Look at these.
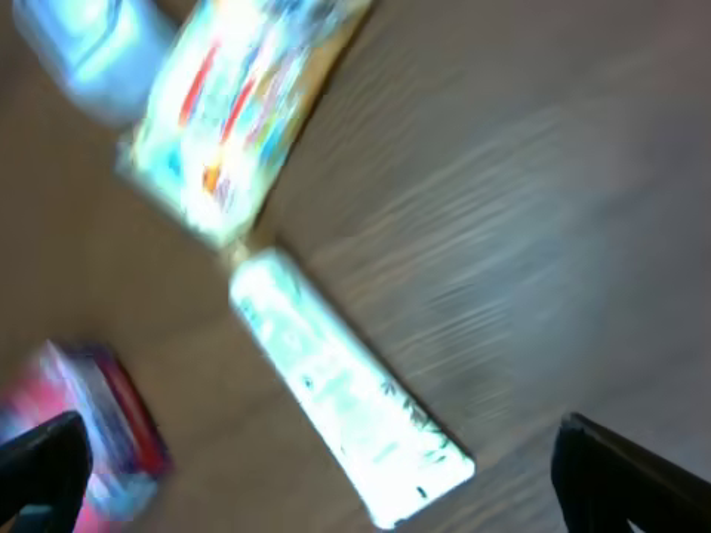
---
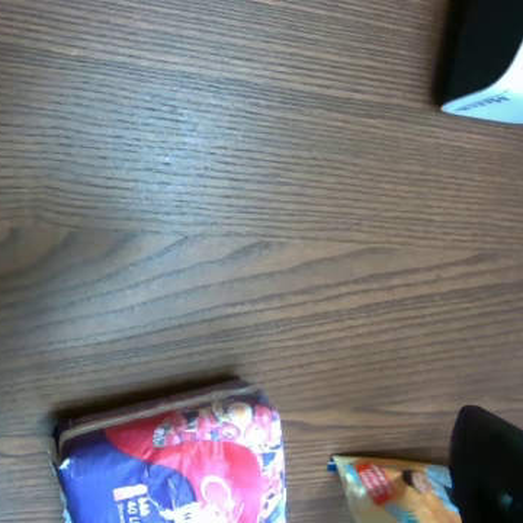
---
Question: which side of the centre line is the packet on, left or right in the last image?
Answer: Left.

